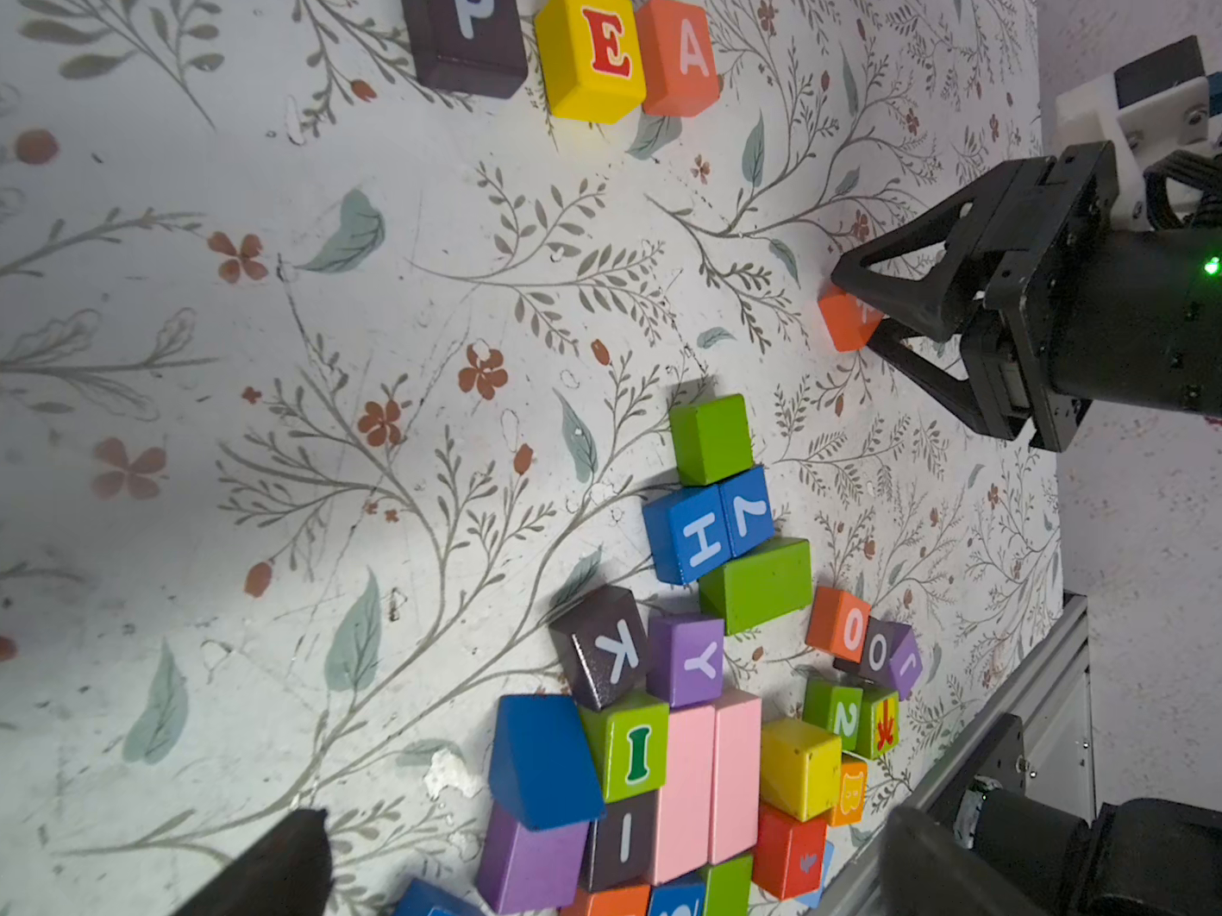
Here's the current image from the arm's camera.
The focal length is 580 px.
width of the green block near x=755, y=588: 3 centimetres
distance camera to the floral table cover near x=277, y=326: 15 centimetres
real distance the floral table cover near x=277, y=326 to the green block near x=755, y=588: 19 centimetres
